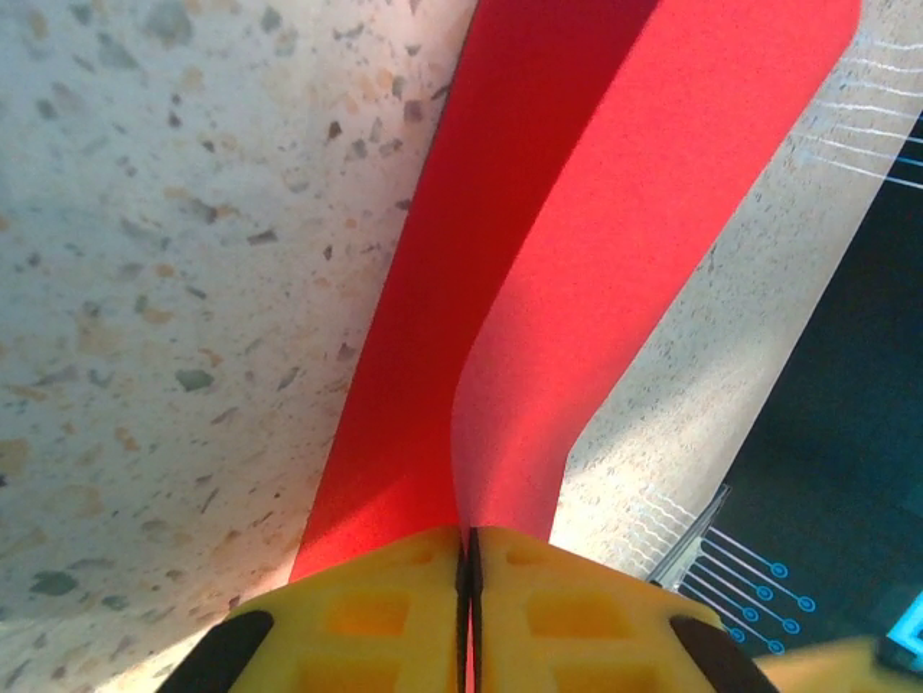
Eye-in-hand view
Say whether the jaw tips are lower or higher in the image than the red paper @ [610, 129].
Lower

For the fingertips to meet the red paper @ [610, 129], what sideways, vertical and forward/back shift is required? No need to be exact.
Right: 2 cm; up: 6 cm; forward: 3 cm

